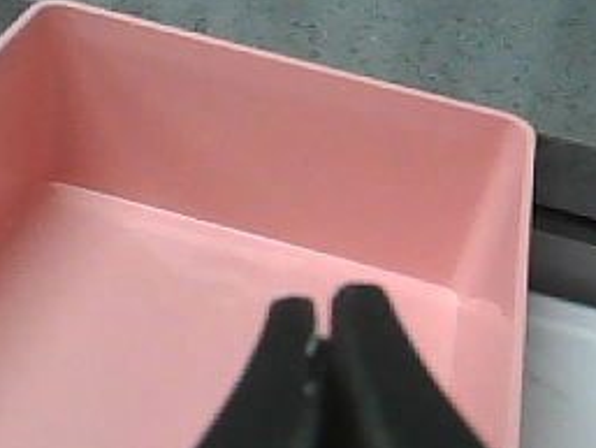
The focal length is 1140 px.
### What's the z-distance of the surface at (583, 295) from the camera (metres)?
0.590

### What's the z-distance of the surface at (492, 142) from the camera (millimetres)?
525

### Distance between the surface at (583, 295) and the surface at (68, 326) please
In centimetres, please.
25.8

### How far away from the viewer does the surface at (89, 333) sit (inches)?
19.8

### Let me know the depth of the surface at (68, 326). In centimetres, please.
50.5

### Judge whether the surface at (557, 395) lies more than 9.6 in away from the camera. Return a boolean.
true

